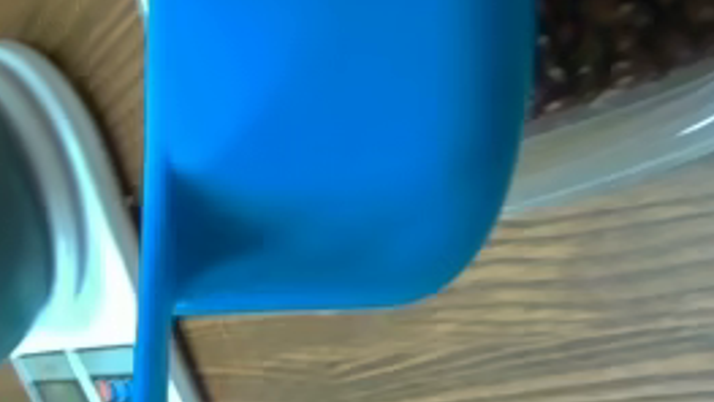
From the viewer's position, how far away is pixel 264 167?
0.320ft

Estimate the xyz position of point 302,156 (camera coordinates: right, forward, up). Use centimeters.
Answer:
(-0.6, 9.9, 0.5)

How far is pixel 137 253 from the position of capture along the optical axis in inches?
15.25

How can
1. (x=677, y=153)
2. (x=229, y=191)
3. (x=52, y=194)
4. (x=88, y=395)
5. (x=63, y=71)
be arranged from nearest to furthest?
1. (x=229, y=191)
2. (x=677, y=153)
3. (x=52, y=194)
4. (x=63, y=71)
5. (x=88, y=395)

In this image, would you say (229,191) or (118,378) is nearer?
(229,191)

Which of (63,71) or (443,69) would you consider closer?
(443,69)

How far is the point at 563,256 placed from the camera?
0.263 meters

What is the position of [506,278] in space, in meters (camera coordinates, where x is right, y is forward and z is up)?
(0.042, 0.277, -0.023)

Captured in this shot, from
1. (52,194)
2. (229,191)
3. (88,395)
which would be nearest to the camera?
(229,191)

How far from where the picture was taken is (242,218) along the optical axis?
0.099m

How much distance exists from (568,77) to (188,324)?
0.240 m

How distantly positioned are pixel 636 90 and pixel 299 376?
0.659ft

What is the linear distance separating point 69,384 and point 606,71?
1.145 ft

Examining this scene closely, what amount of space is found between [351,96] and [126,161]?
30.8cm

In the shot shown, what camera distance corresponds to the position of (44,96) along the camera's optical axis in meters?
0.379

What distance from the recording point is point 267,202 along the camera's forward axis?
0.325 feet

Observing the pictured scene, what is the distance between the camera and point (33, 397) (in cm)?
49.3

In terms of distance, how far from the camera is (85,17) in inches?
15.04

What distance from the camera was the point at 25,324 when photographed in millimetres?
375

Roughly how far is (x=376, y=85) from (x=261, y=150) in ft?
0.050

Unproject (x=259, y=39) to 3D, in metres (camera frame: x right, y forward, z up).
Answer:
(-0.011, 0.096, 0.018)

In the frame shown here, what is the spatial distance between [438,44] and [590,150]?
0.254 ft

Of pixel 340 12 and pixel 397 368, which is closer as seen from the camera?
pixel 340 12
